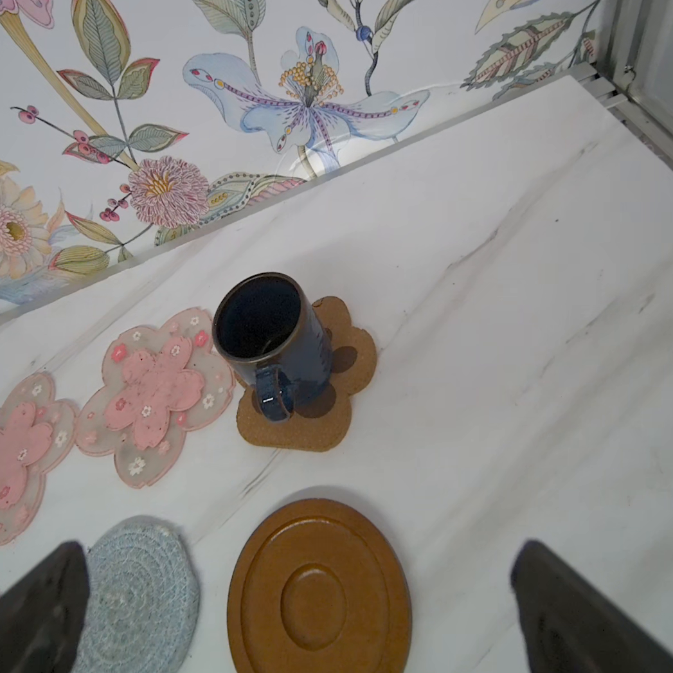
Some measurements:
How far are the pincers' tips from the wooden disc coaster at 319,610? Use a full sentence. The distance separating the wooden disc coaster at 319,610 from the fingertips is 7.4 in.
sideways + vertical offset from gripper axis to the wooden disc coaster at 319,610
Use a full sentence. To line the gripper up with the wooden disc coaster at 319,610 in its own frame, it should move 0.6 in right and 6.5 in down.
